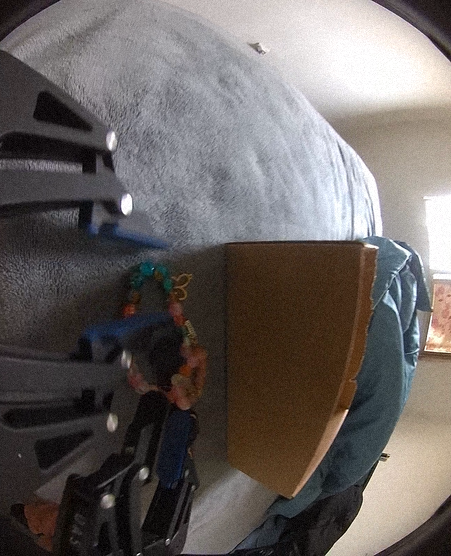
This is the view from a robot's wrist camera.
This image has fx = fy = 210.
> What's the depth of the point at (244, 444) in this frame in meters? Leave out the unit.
0.188
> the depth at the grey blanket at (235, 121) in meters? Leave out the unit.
0.173
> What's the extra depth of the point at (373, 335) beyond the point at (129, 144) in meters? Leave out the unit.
0.311
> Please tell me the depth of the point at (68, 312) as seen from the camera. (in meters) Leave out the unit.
0.092
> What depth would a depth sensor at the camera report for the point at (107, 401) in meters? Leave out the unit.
0.065
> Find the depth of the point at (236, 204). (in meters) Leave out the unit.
0.182
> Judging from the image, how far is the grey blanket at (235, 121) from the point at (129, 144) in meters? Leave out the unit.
0.123
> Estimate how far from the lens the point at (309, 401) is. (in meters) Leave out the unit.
0.130
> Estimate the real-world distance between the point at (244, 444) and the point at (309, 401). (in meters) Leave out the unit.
0.120
